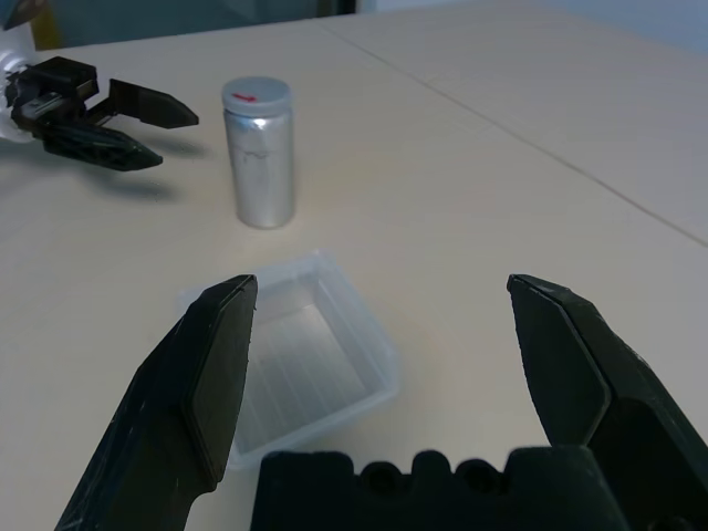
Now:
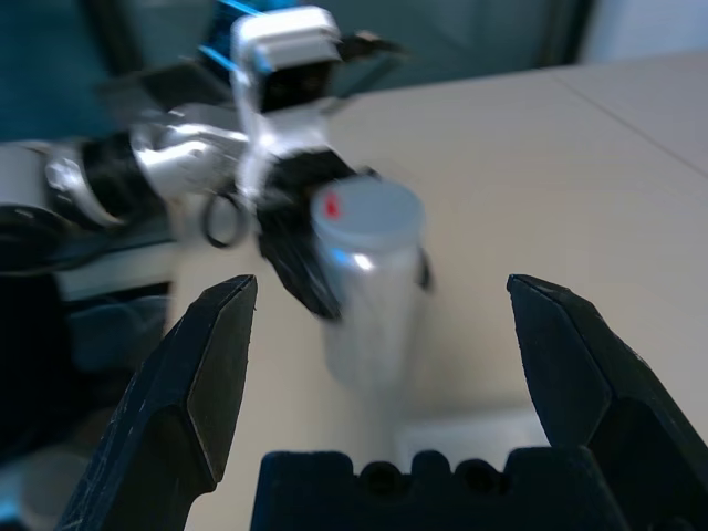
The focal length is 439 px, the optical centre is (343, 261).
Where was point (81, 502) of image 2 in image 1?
on the gripper
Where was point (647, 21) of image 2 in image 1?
out of view
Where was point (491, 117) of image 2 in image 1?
[277, 61]
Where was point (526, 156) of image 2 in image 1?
[309, 91]
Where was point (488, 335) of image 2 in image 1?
[282, 232]
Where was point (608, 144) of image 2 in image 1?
[379, 78]
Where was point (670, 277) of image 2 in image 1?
[429, 169]
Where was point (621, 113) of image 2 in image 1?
[388, 56]
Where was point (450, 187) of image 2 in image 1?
hidden
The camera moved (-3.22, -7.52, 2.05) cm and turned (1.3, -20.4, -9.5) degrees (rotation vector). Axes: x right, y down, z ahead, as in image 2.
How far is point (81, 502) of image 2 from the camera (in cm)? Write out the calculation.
Same point in image 1: it moves with the camera, so can't triangulate
Depth ≈ 6.3 cm
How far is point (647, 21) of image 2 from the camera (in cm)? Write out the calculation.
Same point in image 1: out of view, so can't triangulate
Depth ≈ 133.4 cm
